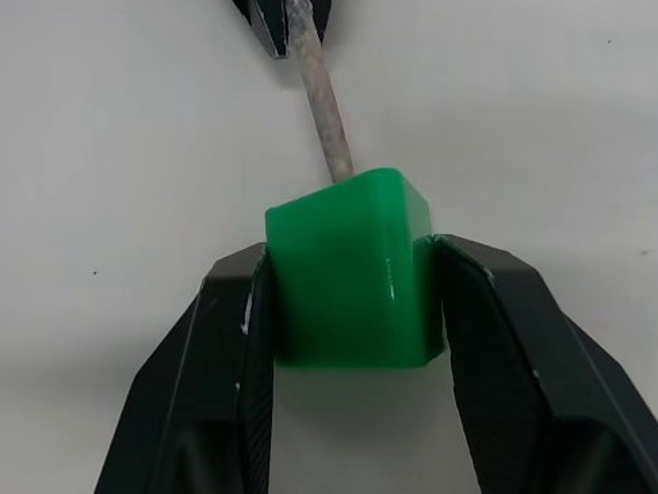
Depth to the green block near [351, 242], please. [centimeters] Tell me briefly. The distance between the lens and the green block near [351, 242] is 8.1 cm.
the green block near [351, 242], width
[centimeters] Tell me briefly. To fit around the green block near [351, 242], the fingers should spread 2.5 cm.
